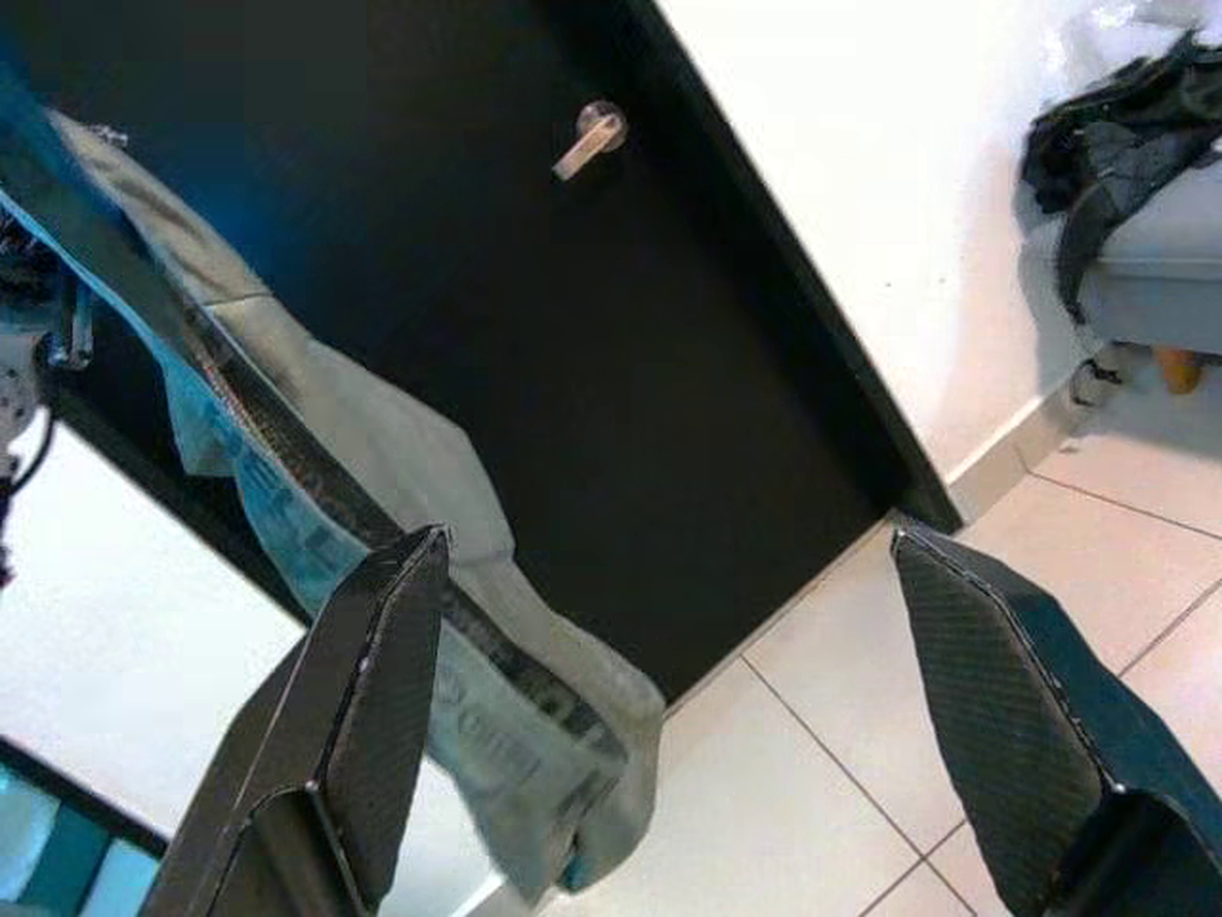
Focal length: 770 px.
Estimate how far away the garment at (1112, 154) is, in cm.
108.6
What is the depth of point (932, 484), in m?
1.199
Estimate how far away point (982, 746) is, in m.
0.086
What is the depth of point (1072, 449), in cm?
122.3
